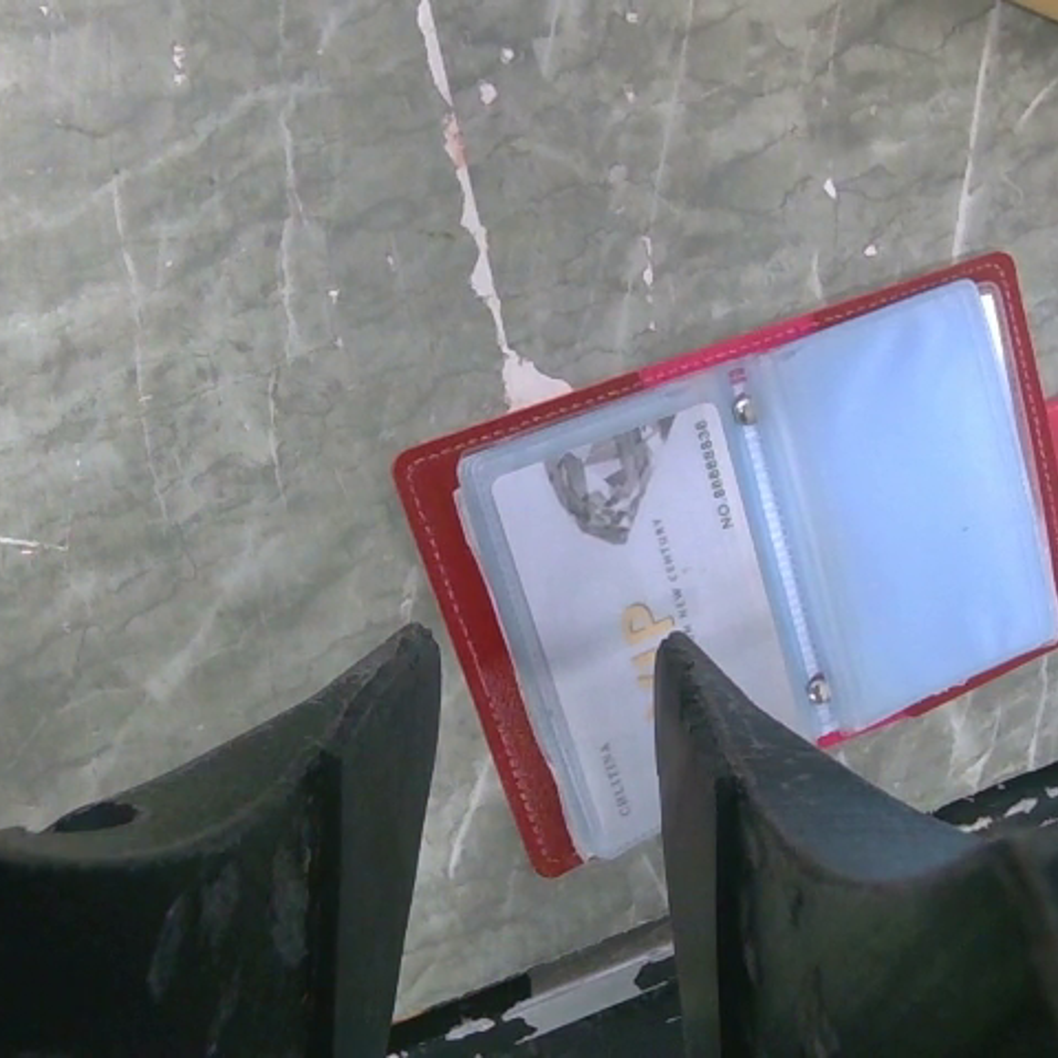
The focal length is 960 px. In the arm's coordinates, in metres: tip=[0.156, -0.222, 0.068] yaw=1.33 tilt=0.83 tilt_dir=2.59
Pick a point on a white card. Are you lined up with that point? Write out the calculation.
White card: pixel (622, 516)
Where the gripper would land if lowered straight down: (471, 590)
Error right in the picture ≈ 0.031 m
Error up in the picture ≈ 0.016 m
Picture right, in the arm's axes = (cos(yaw), sin(yaw)) = (cos(1.33), sin(1.33)) = (0.238, 0.971)
Picture up, in the arm's axes = (-sin(yaw), cos(yaw)) = (-0.971, 0.238)
Move = error right * picture right + error up * picture up = 0.031 * (0.238, 0.971) + 0.016 * (-0.971, 0.238) = (-0.008, 0.034) m
New position = tip + move = (0.156, -0.222) + (-0.008, 0.034) = (0.148, -0.188) m
Length of the move = sqrt((-0.008)^2 + 0.034^2) = 0.035 m
Lined up (within 0.02 m)? 0.035 >= 0.02, so no
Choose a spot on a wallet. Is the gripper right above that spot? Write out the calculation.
Wallet: pixel (776, 497)
Where the gripper would land if lowered straight down: (471, 590)
Error right in the picture ≈ 0.069 m
Error up in the picture ≈ 0.019 m
Picture right, in the arm's axes = (cos(yaw), sin(yaw)) = (cos(1.33), sin(1.33)) = (0.238, 0.971)
Picture up, in the arm's axes = (-sin(yaw), cos(yaw)) = (-0.971, 0.238)
Move = error right * picture right + error up * picture up = 0.069 * (0.238, 0.971) + 0.019 * (-0.971, 0.238) = (-0.002, 0.072) m
New position = tip + move = (0.156, -0.222) + (-0.002, 0.072) = (0.154, -0.150) m
Length of the move = sqrt((-0.002)^2 + 0.072^2) = 0.072 m
Lined up (within 0.02 m)? 0.072 >= 0.02, so no
